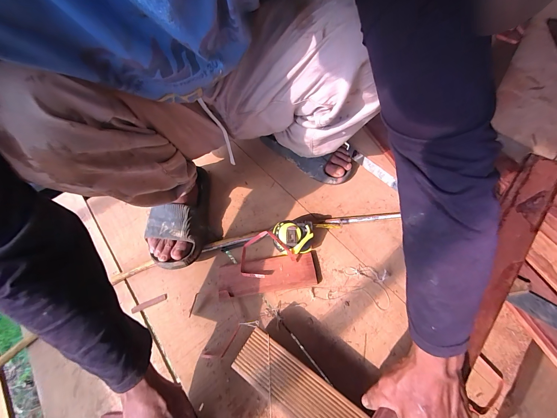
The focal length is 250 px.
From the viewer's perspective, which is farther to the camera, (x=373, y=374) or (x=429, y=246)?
(x=373, y=374)

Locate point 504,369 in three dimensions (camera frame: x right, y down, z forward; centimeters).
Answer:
(37.1, 26.4, 41.6)

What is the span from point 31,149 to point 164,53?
0.126 meters

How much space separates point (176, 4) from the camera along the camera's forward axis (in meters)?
0.177

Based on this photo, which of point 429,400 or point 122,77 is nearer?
point 122,77

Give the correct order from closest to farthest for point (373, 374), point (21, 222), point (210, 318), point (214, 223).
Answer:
1. point (21, 222)
2. point (373, 374)
3. point (210, 318)
4. point (214, 223)

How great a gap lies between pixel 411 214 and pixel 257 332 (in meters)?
0.294

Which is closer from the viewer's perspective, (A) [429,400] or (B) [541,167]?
(A) [429,400]

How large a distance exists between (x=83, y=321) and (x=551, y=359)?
64.7 centimetres

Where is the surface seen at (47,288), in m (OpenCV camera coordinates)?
(-0.245, 0.084, 0.268)

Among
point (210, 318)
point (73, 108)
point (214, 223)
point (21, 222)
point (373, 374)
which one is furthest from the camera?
point (214, 223)

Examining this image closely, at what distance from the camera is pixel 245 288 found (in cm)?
49.0

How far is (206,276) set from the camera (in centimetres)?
52.0

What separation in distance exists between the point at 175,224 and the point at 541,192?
0.698 meters

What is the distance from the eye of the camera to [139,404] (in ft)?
1.045

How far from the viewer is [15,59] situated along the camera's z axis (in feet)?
0.502

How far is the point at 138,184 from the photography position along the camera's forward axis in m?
0.305

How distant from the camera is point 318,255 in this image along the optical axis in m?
0.527

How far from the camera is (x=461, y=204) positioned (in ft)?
0.728

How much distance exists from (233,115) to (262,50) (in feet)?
0.413

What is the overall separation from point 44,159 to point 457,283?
376 millimetres

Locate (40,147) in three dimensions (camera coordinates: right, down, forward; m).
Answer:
(-0.178, -0.046, 0.189)

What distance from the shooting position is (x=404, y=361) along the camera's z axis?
0.313 m
